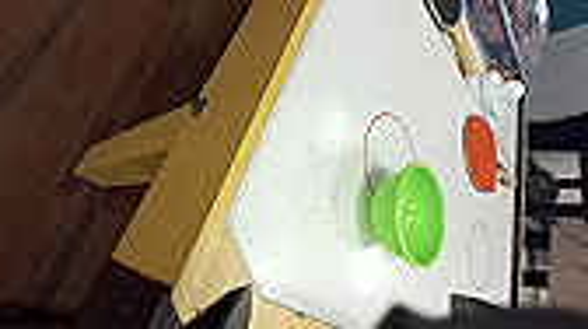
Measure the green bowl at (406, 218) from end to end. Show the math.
Actual size ≈ 9.3 cm
Edge pixels: (406, 166), (406, 260)
Size in the image = 260 − 166 = 94 px
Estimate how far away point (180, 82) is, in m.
1.054
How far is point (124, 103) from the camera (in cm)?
93.1
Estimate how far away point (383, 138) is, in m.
0.396
